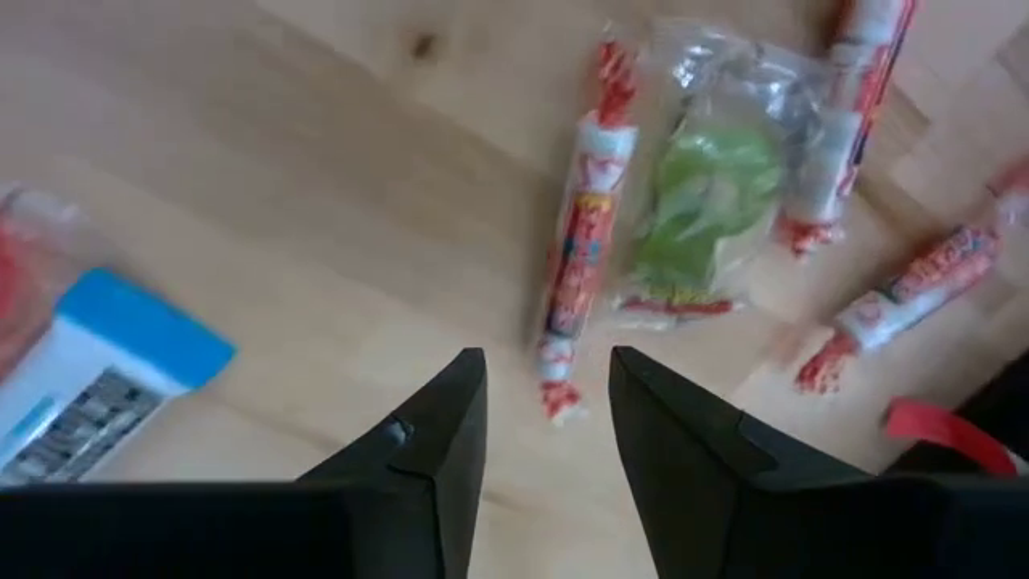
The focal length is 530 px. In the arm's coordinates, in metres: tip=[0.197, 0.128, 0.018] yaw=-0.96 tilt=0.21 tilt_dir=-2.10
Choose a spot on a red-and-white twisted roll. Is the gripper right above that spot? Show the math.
Red-and-white twisted roll: at (582, 258)
Where the gripper would land: (546, 315)
Error right in the picture ≈ 0.008 m
Error up in the picture ≈ 0.016 m
Picture right, in the arm's axes = (cos(yaw), sin(yaw)) = (cos(-0.96), sin(-0.96)) = (0.574, -0.819)
Picture up, in the arm's axes = (-sin(yaw), cos(yaw)) = (0.819, 0.574)
Move = error right × picture right + error up × picture up = 0.008 × (0.574, -0.819) + 0.016 × (0.819, 0.574) = (0.018, 0.003) m
Target = tip + move = (0.197, 0.128) + (0.018, 0.003) = (0.215, 0.131) m
Length of the move = √(0.018² + 0.003²) = 0.018 m
Lined up (within 0.02 m)? 0.018 < 0.02, so yes
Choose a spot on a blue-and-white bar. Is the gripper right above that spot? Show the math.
Blue-and-white bar: at (97, 370)
Where the gripper would land: (546, 315)
Error right in the picture ≈ -0.100 m
Error up in the picture ≈ -0.002 m
Picture right, in the arm's axes = (cos(yaw), sin(yaw)) = (cos(-0.96), sin(-0.96)) = (0.574, -0.819)
Picture up, in the arm's axes = (-sin(yaw), cos(yaw)) = (0.819, 0.574)
Move = error right × picture right + error up × picture up = -0.100 × (0.574, -0.819) + (-0.002) × (0.819, 0.574) = (-0.059, 0.081) m
Target = tip + move = (0.197, 0.128) + (-0.059, 0.081) = (0.138, 0.209) m
Length of the move = √((-0.059)² + 0.081²) = 0.100 m
Lined up (within 0.02 m)? 0.100 ≥ 0.02, so no
